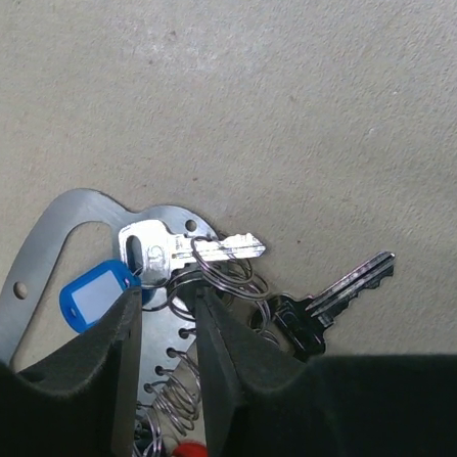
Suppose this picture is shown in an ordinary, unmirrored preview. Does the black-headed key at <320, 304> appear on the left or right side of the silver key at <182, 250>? right
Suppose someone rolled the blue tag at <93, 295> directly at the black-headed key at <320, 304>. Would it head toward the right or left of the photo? right
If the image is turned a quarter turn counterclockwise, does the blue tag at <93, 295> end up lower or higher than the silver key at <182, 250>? lower
